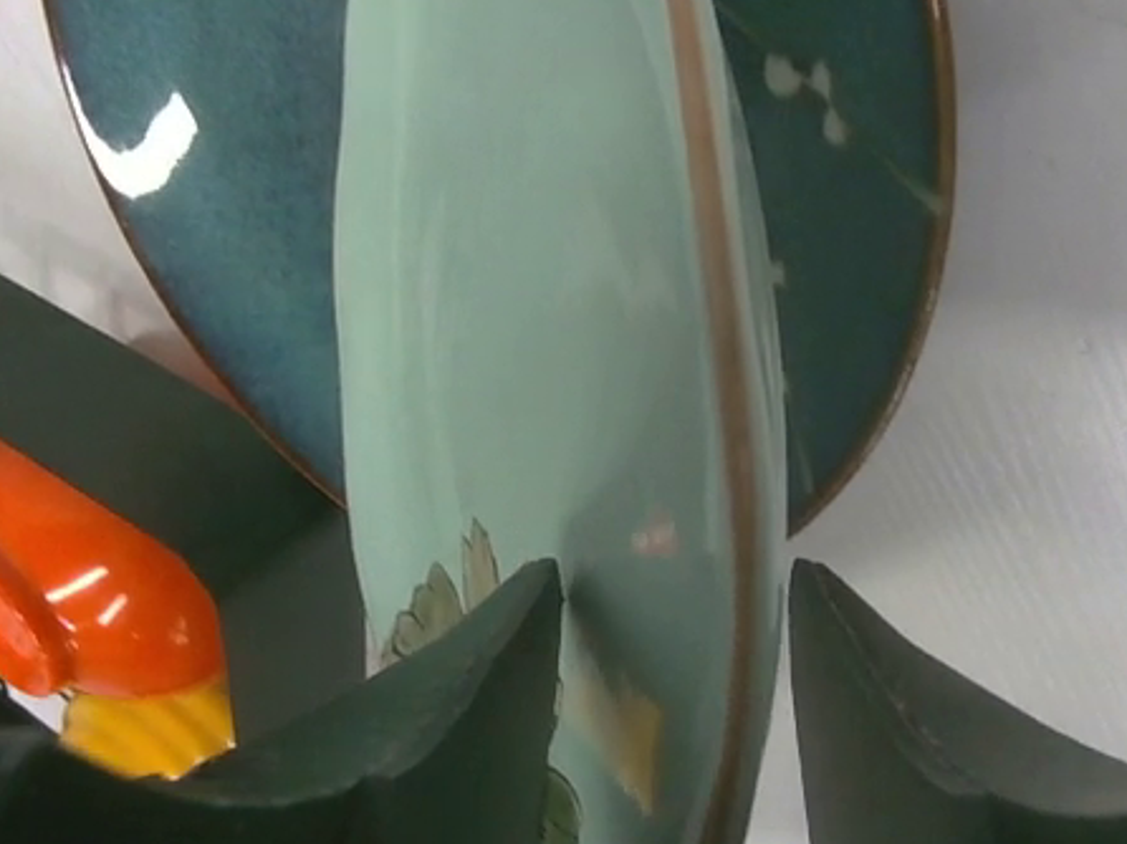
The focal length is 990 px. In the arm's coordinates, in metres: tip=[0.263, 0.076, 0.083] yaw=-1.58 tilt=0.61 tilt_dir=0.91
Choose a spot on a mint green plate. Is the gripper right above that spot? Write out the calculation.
Mint green plate: pixel (559, 362)
Where the gripper would land: (668, 580)
Offset right in the picture ≈ -0.023 m
Offset up in the picture ≈ 0.029 m
Picture right, in the arm's axes = (cos(yaw), sin(yaw)) = (cos(-1.58), sin(-1.58)) = (-0.009, -1.000)
Picture up, in the arm's axes = (-sin(yaw), cos(yaw)) = (1.000, -0.009)
Move = offset right * picture right + offset up * picture up = -0.023 * (-0.009, -1.000) + 0.029 * (1.000, -0.009) = (0.029, 0.023) m
Target = tip + move = (0.263, 0.076) + (0.029, 0.023) = (0.292, 0.099) m
Length of the move = sqrt(0.029^2 + 0.023^2) = 0.037 m
Lined up (within 0.02 m)? 0.037 >= 0.02, so no
